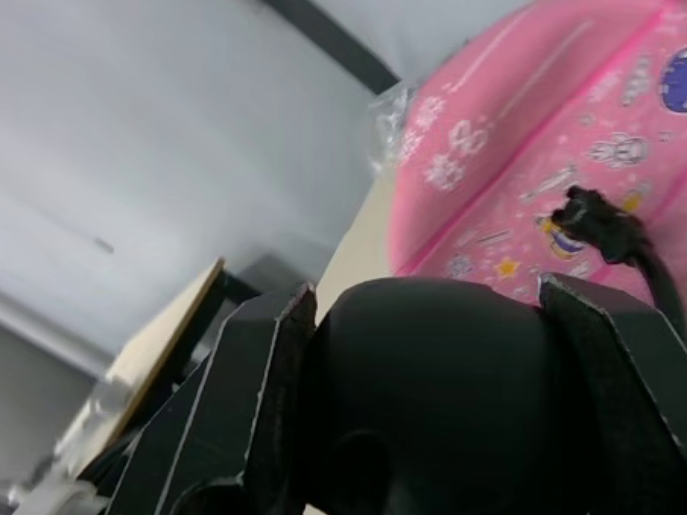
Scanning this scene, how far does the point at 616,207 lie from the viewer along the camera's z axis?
192 millimetres

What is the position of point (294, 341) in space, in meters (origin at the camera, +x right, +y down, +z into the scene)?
(-0.007, 0.011, 0.079)

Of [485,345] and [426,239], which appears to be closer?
[485,345]

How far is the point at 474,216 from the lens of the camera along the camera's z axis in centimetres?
24.1

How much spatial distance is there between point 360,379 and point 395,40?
0.932m

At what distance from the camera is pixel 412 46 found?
0.922m

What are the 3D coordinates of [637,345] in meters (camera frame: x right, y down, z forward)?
(0.033, 0.010, 0.066)

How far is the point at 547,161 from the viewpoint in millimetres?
220

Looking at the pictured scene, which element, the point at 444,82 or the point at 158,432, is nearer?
the point at 158,432

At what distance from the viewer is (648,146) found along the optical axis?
0.189 meters

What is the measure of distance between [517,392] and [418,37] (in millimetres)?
904

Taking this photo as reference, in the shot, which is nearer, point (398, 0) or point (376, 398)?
point (376, 398)

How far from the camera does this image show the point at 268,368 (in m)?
0.067

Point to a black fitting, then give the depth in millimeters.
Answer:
(596, 224), 186 millimeters

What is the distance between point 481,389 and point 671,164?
0.150 m

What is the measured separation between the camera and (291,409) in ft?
0.242

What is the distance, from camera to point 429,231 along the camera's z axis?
0.244m

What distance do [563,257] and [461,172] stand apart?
0.055 metres
